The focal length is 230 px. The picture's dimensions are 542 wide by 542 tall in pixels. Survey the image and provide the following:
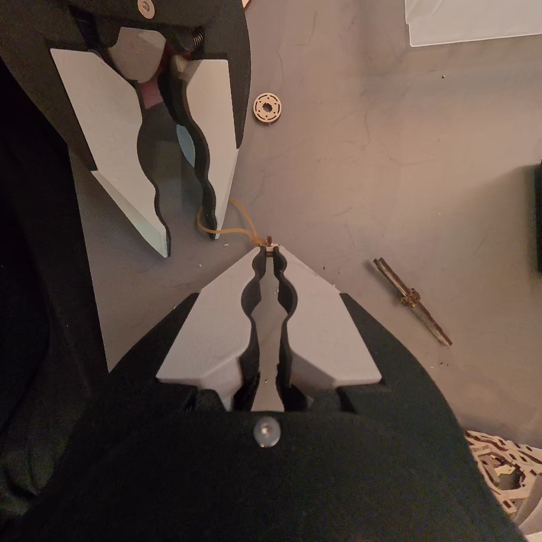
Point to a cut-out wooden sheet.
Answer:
[501,467]

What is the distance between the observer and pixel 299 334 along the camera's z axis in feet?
0.252

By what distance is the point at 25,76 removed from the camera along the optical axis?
80 millimetres

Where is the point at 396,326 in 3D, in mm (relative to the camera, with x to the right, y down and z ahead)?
(101, 45, 186)

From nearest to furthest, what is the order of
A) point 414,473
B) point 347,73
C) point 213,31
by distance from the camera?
1. point 414,473
2. point 213,31
3. point 347,73

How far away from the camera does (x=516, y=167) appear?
17.9cm

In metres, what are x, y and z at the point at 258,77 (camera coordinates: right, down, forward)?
(-0.009, -0.145, 0.173)

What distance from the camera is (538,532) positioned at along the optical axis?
173 millimetres

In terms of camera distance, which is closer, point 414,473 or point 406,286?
point 414,473

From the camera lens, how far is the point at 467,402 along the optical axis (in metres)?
0.190

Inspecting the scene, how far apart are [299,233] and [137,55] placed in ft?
0.438

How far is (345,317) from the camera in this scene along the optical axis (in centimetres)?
8.4

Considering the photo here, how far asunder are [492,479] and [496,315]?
114 mm

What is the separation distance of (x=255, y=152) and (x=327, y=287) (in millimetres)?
130

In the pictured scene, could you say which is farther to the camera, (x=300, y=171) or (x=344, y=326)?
(x=300, y=171)

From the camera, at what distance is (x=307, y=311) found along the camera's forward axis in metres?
0.086

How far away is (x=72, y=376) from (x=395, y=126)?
0.322 metres

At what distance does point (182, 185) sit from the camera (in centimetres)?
17.8
